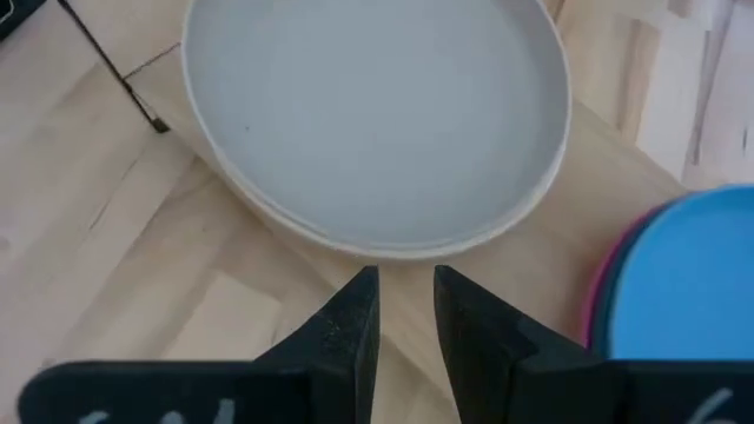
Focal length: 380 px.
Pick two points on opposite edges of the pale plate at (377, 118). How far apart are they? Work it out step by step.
True size ~ 16.9 cm
Opposite edges: (203, 130), (568, 130)
Apparent size = 568 - 203 = 365 px
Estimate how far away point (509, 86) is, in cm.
21.2
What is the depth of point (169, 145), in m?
0.237
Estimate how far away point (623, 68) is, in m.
0.317
